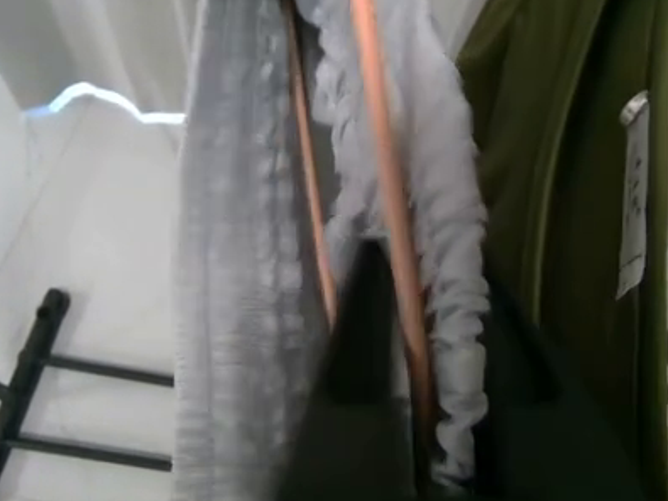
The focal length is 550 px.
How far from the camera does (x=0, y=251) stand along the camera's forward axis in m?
1.13

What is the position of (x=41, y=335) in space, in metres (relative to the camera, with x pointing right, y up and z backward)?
(-0.535, -0.157, -1.044)

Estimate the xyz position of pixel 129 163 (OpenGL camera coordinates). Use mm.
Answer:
(-448, 194, -1244)

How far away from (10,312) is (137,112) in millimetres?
513

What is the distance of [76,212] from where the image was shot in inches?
46.51

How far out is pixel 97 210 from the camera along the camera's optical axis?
1.19m

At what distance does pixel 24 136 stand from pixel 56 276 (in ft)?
1.14

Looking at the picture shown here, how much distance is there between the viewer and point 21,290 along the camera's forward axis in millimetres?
1102

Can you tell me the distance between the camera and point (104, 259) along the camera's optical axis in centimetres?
114.6

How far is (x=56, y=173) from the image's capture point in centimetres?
121.3

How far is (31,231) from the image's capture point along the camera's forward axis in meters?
1.15

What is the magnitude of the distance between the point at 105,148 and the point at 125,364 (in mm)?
495

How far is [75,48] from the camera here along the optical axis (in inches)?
46.22

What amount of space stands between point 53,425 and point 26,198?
18.69 inches

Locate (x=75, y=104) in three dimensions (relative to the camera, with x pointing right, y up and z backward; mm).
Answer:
(-587, 335, -1288)

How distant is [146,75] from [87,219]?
0.33 m

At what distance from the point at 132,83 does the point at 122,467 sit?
78.6cm

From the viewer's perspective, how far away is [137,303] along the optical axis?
3.668 ft
